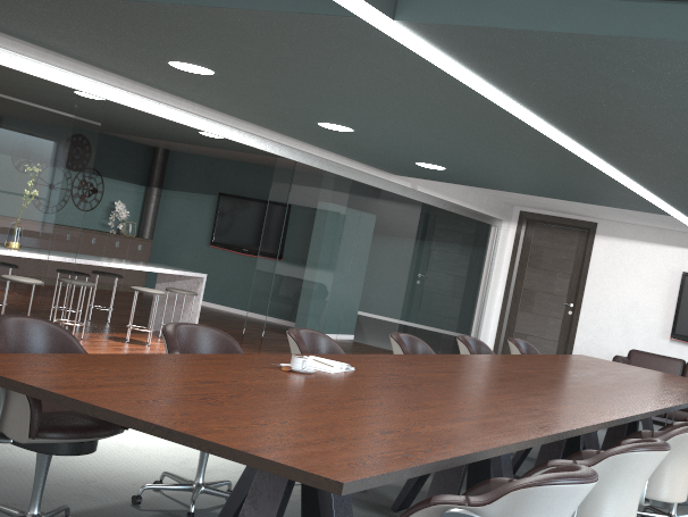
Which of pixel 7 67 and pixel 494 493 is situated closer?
pixel 494 493

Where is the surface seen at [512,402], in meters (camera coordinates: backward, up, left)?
(-4.29, -0.62, -0.73)

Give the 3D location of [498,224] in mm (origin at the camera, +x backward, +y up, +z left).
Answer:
(-12793, 435, -1984)

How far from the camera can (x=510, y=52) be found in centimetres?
365

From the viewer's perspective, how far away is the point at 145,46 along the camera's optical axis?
513 cm

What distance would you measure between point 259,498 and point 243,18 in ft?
6.13

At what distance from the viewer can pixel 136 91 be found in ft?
21.9

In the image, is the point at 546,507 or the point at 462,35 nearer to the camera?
the point at 546,507

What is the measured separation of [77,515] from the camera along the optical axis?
13.1 feet

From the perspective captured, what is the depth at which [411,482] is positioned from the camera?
4877 millimetres

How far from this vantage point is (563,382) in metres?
5.71

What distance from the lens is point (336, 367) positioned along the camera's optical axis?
4.19 meters

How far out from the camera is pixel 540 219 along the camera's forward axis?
41.9 feet

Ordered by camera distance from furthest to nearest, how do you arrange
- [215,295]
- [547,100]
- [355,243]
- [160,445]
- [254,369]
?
[215,295] > [355,243] > [160,445] > [547,100] > [254,369]

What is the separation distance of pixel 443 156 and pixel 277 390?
169 inches

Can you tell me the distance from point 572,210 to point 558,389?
275 inches

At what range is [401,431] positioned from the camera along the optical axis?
3.05 metres

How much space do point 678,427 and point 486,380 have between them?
0.96 metres

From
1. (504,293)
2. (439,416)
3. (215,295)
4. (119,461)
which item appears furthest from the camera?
(215,295)

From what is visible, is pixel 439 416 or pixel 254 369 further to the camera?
pixel 254 369

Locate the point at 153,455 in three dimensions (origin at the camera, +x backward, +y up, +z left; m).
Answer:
(-5.21, -1.01, 0.97)

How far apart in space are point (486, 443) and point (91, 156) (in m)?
4.21

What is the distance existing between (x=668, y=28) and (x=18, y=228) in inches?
169
